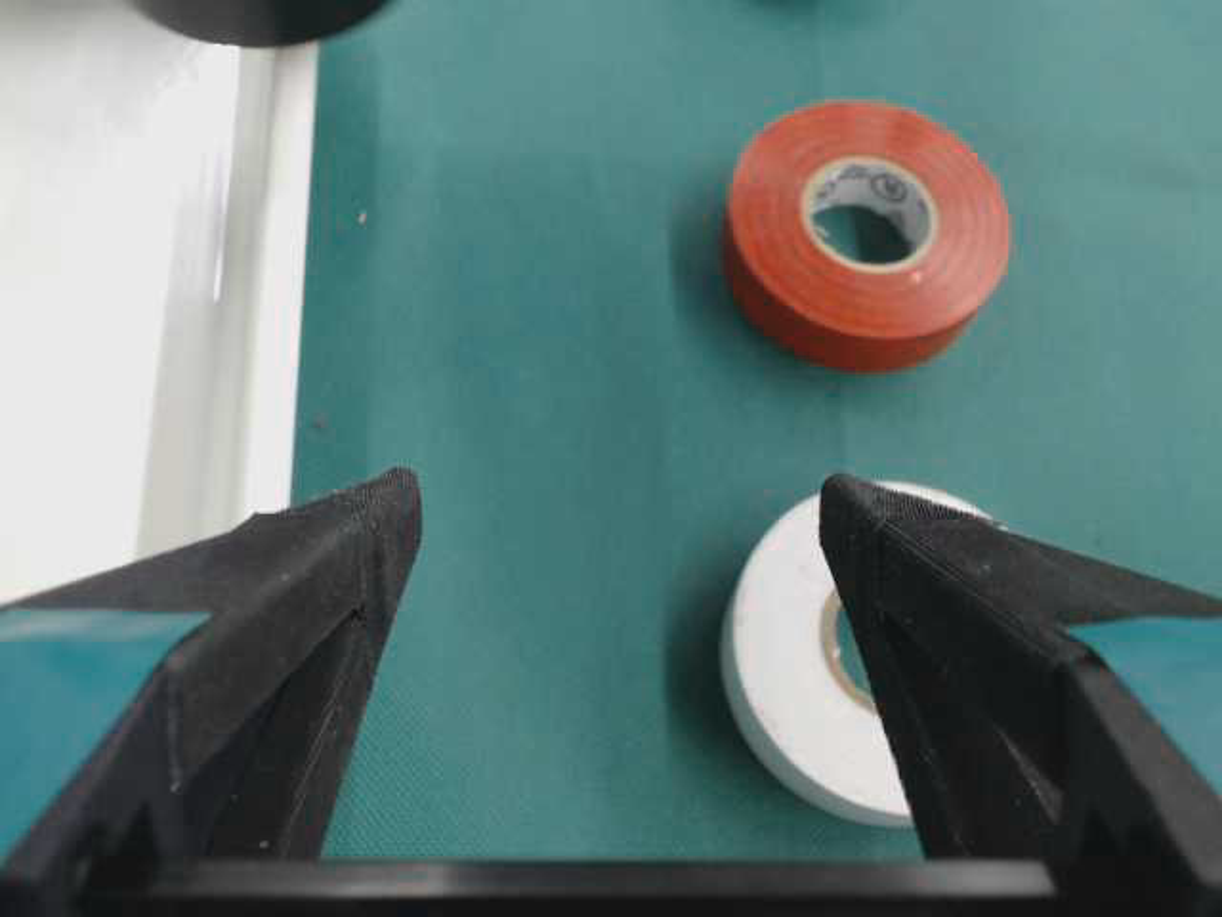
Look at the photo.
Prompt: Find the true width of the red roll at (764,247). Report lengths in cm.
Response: 7.4

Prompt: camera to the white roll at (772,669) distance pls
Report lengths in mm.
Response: 264

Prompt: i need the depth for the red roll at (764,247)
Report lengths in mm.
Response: 311

